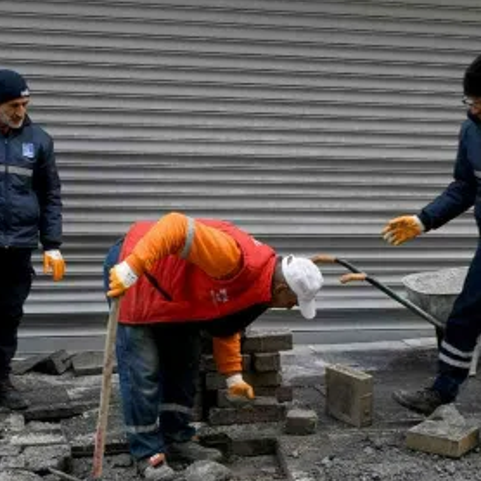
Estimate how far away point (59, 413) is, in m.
5.793
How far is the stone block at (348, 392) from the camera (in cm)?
564.8
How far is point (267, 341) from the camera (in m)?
5.602
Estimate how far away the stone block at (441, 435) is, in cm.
515.2
